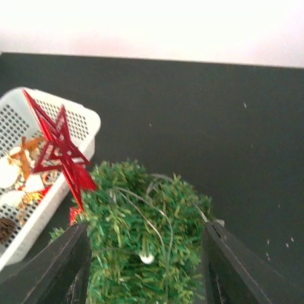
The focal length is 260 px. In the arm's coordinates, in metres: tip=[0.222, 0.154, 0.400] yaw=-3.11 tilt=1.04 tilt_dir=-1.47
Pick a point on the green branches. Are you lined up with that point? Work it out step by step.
Green branches: pixel (147, 250)
Spot straight below the gripper: (167, 284)
Offset right in the image ≈ -0.017 m
Offset up in the image ≈ 0.027 m
Image right, in the arm's axes = (cos(yaw), sin(yaw)) = (cos(-3.11), sin(-3.11)) = (-1.000, -0.032)
Image up, in the arm's axes = (-sin(yaw), cos(yaw)) = (0.032, -1.000)
Move = offset right × image right + offset up × image up = -0.017 × (-1.000, -0.032) + 0.027 × (0.032, -1.000) = (0.018, -0.026) m
Goal = tip + move = (0.222, 0.154) + (0.018, -0.026) = (0.240, 0.128) m
Distance to move = √(0.018² + (-0.026)²) = 0.032 m
Lined up (within 0.02 m)? 0.032 ≥ 0.02, so no
